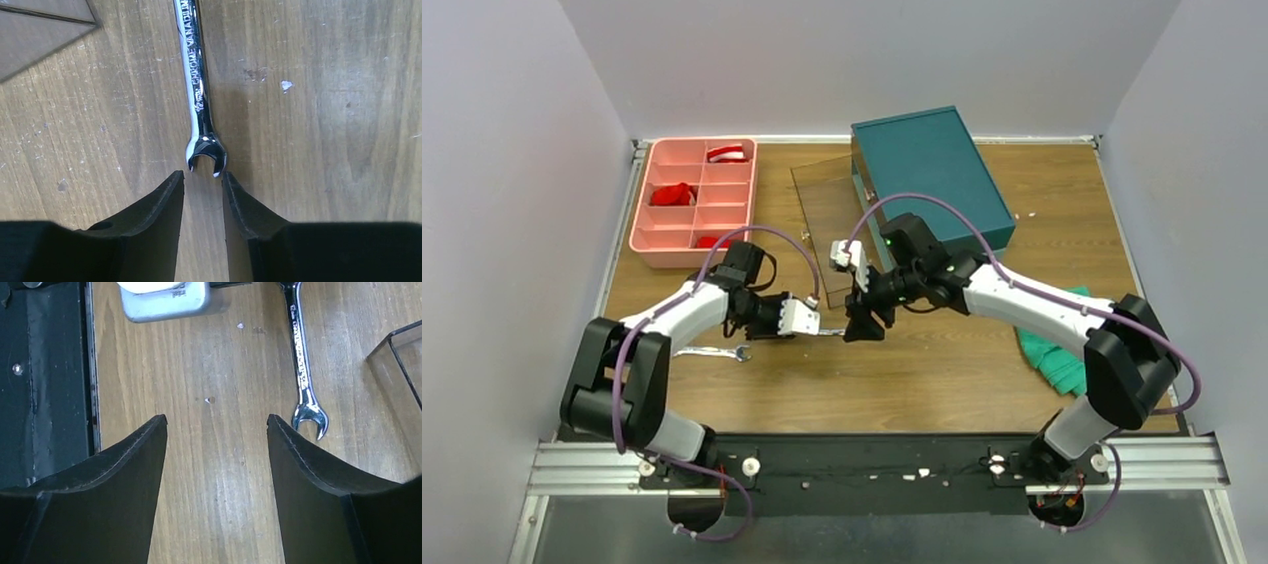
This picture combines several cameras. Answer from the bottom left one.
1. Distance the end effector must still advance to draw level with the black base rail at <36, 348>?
0.15 meters
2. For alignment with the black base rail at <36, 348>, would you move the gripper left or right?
Left
